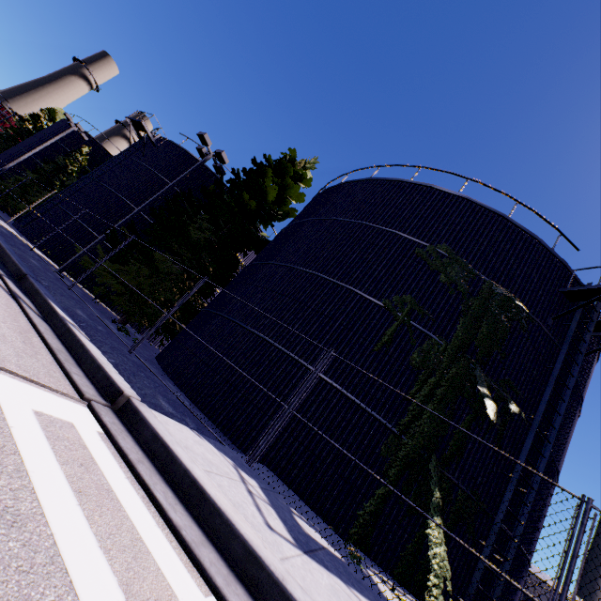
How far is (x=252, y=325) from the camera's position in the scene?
420 inches

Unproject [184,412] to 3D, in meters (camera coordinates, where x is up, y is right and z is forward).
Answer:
(-2.57, -2.66, 6.89)

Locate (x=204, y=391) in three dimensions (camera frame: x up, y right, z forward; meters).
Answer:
(-2.86, -3.04, 9.50)

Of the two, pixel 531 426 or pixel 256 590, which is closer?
pixel 256 590

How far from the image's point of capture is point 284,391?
29.0ft

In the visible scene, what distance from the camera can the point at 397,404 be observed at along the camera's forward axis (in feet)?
28.1

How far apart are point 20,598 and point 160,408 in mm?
4805

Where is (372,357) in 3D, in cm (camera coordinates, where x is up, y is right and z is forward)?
(-172, 218, 912)

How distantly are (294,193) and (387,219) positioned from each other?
10046mm

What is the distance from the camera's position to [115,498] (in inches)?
90.2

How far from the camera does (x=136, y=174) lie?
72.7ft

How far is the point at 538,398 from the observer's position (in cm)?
986

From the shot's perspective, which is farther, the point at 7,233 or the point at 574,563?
the point at 7,233

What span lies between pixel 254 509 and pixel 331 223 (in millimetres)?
11204

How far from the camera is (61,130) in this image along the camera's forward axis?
3466cm

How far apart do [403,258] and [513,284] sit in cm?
389

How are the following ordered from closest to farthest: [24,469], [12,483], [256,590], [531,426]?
1. [12,483]
2. [24,469]
3. [256,590]
4. [531,426]

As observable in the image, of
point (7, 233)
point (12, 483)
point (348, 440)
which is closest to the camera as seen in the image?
point (12, 483)

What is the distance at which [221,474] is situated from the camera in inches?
154

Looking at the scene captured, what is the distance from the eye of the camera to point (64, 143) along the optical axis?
111 ft

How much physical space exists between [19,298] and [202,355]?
604 centimetres

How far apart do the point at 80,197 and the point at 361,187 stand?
1986 centimetres

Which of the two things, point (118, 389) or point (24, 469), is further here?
point (118, 389)
